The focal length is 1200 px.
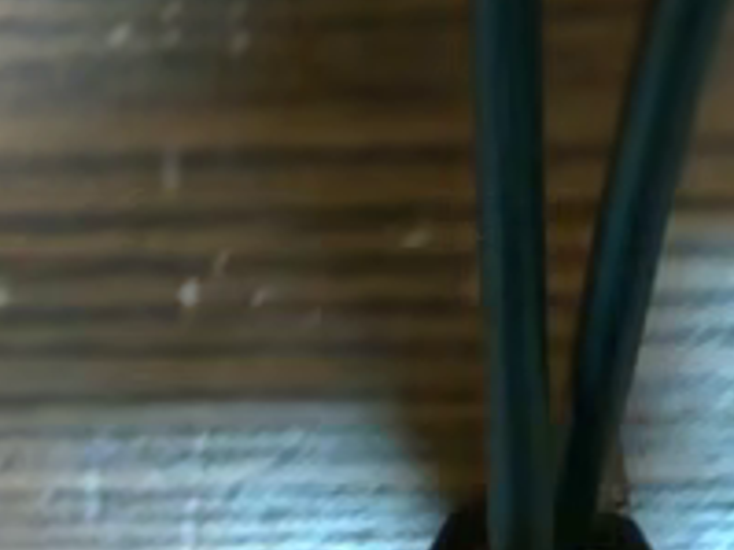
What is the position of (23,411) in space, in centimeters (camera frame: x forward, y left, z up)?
(9.7, 2.5, -1.0)

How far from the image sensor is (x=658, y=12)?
7.4 centimetres

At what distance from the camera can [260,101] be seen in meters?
0.082

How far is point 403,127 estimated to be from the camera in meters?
0.082

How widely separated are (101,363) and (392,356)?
0.85 inches

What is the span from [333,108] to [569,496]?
0.110ft

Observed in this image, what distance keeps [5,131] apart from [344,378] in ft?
0.097

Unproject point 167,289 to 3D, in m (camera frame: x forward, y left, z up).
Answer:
(0.090, 0.014, -0.001)

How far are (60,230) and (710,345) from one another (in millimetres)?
47

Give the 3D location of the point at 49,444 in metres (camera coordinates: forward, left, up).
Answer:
(0.098, 0.024, -0.013)

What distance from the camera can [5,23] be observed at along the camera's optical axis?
0.082 m

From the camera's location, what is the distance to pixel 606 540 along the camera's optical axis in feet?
0.284

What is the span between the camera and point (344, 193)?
0.085 metres

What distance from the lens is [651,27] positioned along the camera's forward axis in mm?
74

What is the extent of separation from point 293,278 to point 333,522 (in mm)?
22

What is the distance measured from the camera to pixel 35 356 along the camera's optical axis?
0.094m

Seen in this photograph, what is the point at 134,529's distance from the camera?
0.101 meters
